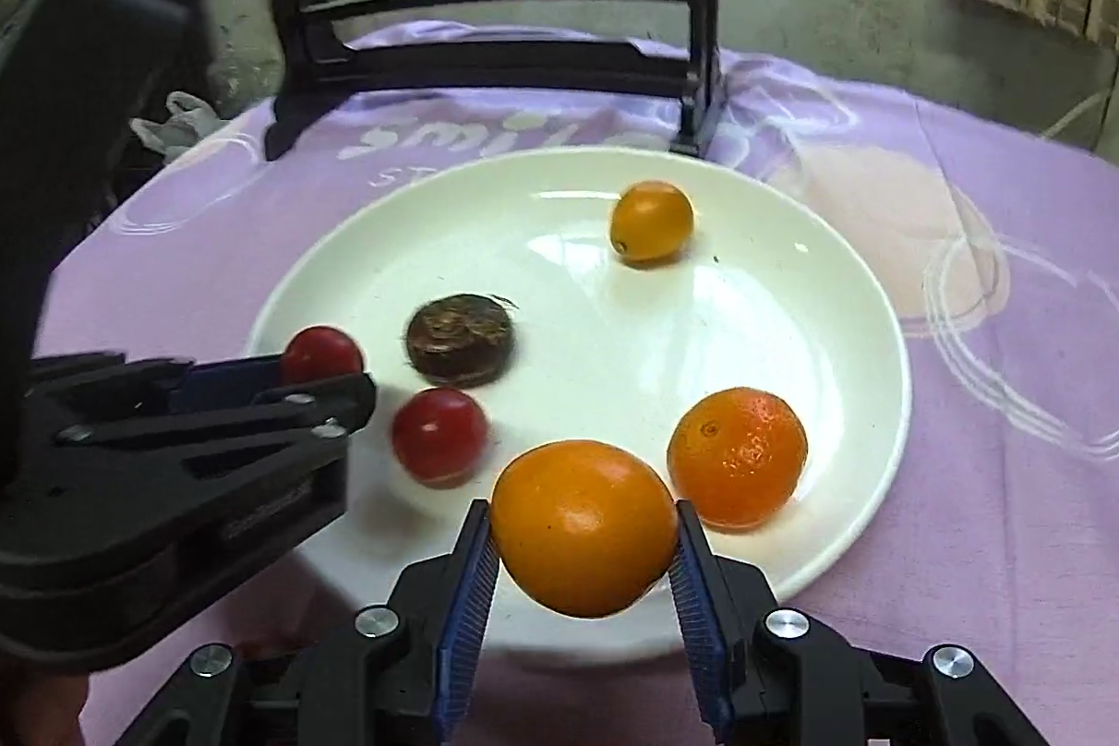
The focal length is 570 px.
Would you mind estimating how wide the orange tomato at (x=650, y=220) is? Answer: Around 1.5 in
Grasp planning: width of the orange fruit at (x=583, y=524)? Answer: Around 1.4 in
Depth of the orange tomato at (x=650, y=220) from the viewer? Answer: Around 9.7 in
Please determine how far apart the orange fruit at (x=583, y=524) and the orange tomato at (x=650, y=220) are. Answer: Around 7.1 in
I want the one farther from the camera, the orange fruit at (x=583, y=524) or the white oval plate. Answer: The white oval plate
